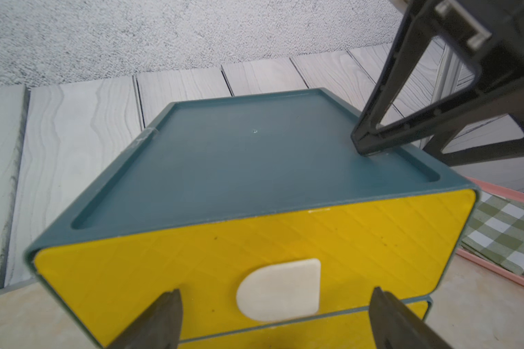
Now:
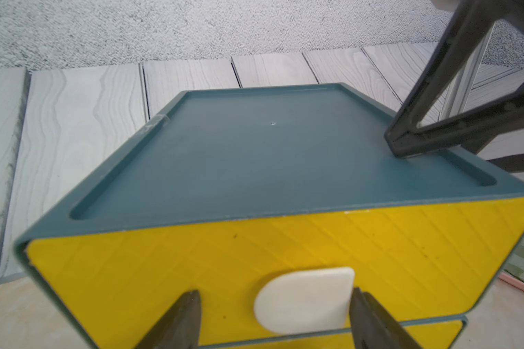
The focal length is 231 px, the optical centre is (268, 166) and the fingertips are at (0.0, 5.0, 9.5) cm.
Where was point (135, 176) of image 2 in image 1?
[131, 185]
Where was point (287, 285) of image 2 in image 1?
[263, 278]
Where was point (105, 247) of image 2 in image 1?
[103, 253]
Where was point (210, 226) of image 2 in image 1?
[194, 226]
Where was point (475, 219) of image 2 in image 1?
[422, 210]
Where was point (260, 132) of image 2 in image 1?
[243, 140]
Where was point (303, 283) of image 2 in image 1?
[277, 275]
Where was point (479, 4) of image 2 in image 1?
[414, 26]
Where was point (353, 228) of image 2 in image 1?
[318, 225]
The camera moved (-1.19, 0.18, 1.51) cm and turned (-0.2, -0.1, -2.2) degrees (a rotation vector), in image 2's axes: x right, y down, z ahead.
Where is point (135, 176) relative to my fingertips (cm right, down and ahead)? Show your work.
Match in image 1: (131, 185)
Lens distortion: small
Corrected for the turn = (131, 185) rotated by (0.2, 0.1, 2.2) degrees = (131, 179)
Shift in x = 131 − 135 = -4 px, too small to triangulate
Estimated depth ≈ 10.6 cm
Right of the camera = (x − centre x) × depth ÷ focal length = (135 − 268) × 10.6 ÷ 231 = -6.1 cm
Down from the camera = (y − centre y) × depth ÷ focal length = (176 − 166) × 10.6 ÷ 231 = 0.5 cm
Offset = (right, down, depth) − fingertips = (-6.1, 0.5, 10.6) − (0.0, 5.0, 9.5) = (-6.1, -4.5, 1.1) cm
Between the fingers? no
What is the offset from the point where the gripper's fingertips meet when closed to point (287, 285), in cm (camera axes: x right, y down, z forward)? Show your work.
Match in image 1: (263, 278)
Lens distortion: small
Corrected for the turn = (263, 278) rotated by (0.2, 0.1, 2.2) degrees = (259, 277)
Shift in x = 259 − 287 = -28 px
Pixels from centre = 259 − 268 = -9 px
Depth = (focal length × move right − pixels from centre × move ahead) ÷ shift = (231 × (-1.19) − (-9) × 1.51) ÷ (-28) = (-274.89 − (-13.59)) ÷ (-28) = -261.3 ÷ (-28) = 9.3 cm
Right of the camera ≈ 0.8 cm
Down from the camera ≈ 4.5 cm
Offset = (right, down, depth) − fingertips = (0.8, 4.5, 9.3) − (0.0, 5.0, 9.5) = (0.8, -0.5, -0.2) cm
Between the fingers? yes
